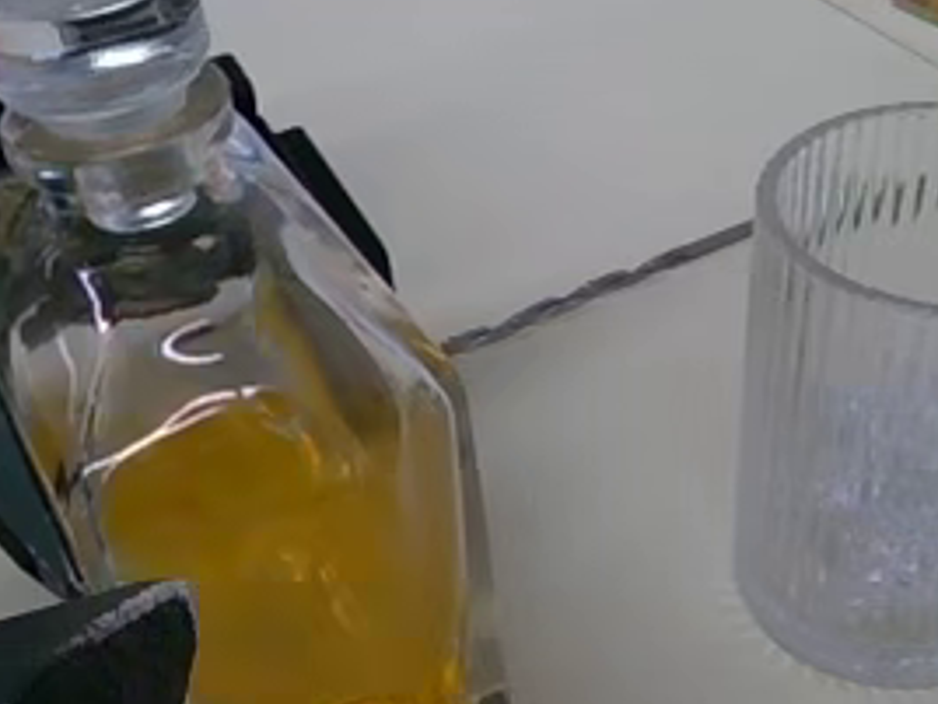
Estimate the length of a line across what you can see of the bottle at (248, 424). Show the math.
Real size ~ 5.1 cm
Edges: (60, 514), (427, 340)
Size in the image = sqrt((427 - 60)**2 + (514 - 340)**2) = 406 px
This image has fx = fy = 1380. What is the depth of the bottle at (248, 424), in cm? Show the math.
Depth = focal length * real size / size in the image = 1380 * 5.1 / 406 = 17.3 cm
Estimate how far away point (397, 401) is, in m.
0.18
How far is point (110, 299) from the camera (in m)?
0.17
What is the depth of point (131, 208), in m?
0.17
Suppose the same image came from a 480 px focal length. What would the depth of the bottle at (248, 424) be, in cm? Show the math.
Depth = focal length * real size / size in the image = 480 * 5.1 / 406 = 6.0 cm
